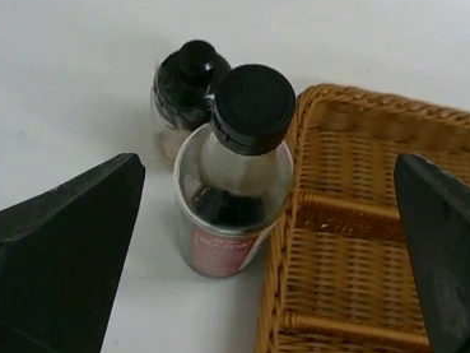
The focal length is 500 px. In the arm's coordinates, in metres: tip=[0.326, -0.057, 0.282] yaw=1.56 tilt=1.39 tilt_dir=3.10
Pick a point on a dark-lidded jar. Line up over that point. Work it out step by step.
Dark-lidded jar: pixel (233, 163)
Going straight down, the gripper lands at: (207, 298)
Gap right in the image: about -0.004 m
Gap up in the image: about 0.028 m
Image right, in the arm's axes = (cos(yaw), sin(yaw)) = (cos(1.56), sin(1.56)) = (0.011, 1.000)
Image up, in the arm's axes = (-sin(yaw), cos(yaw)) = (-1.000, 0.011)
Move = gap right * image right + gap up * image up = -0.004 * (0.011, 1.000) + 0.028 * (-1.000, 0.011) = (-0.028, -0.004) m
New position = tip + move = (0.326, -0.057) + (-0.028, -0.004) = (0.298, -0.061) m
Distance to move = sqrt((-0.028)^2 + (-0.004)^2) = 0.028 m
Lined up before moving (within 0.02 m)? 0.028 >= 0.02, so no
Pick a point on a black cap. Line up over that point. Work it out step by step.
Black cap: pixel (254, 110)
Going straight down, the gripper lands at: (207, 298)
Gap right in the image: about -0.001 m
Gap up in the image: about 0.032 m
Image right, in the arm's axes = (cos(yaw), sin(yaw)) = (cos(1.56), sin(1.56)) = (0.011, 1.000)
Image up, in the arm's axes = (-sin(yaw), cos(yaw)) = (-1.000, 0.011)
Move = gap right * image right + gap up * image up = -0.001 * (0.011, 1.000) + 0.032 * (-1.000, 0.011) = (-0.032, -0.001) m
New position = tip + move = (0.326, -0.057) + (-0.032, -0.001) = (0.294, -0.058) m
Distance to move = sqrt((-0.032)^2 + (-0.001)^2) = 0.032 m
Lined up before moving (within 0.02 m)? 0.032 >= 0.02, so no
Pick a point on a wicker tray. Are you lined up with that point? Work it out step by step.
Wicker tray: pixel (340, 344)
Going straight down, the gripper lands at: (207, 298)
Gap right in the image: about 0.103 m
Gap up in the image: about -0.032 m
Image right, in the arm's axes = (cos(yaw), sin(yaw)) = (cos(1.56), sin(1.56)) = (0.011, 1.000)
Image up, in the arm's axes = (-sin(yaw), cos(yaw)) = (-1.000, 0.011)
Move = gap right * image right + gap up * image up = 0.103 * (0.011, 1.000) + (-0.032) * (-1.000, 0.011) = (0.033, 0.103) m
New position = tip + move = (0.326, -0.057) + (0.033, 0.103) = (0.359, 0.046) m
Distance to move = sqrt(0.033^2 + 0.103^2) = 0.108 m
Lined up (within 0.02 m)? 0.108 >= 0.02, so no
